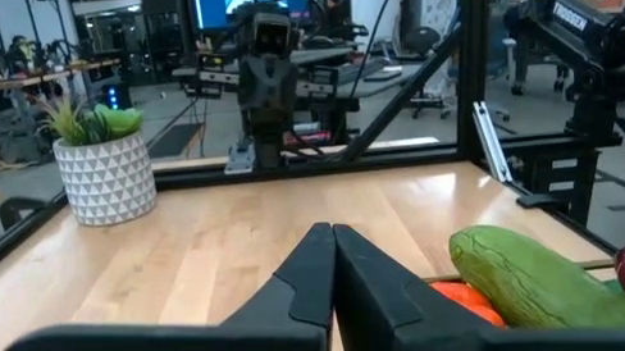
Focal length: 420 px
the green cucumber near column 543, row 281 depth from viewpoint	16.4 cm
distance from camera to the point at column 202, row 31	139.0 cm
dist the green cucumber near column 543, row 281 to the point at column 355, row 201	46.9 cm
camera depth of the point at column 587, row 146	77.5 cm
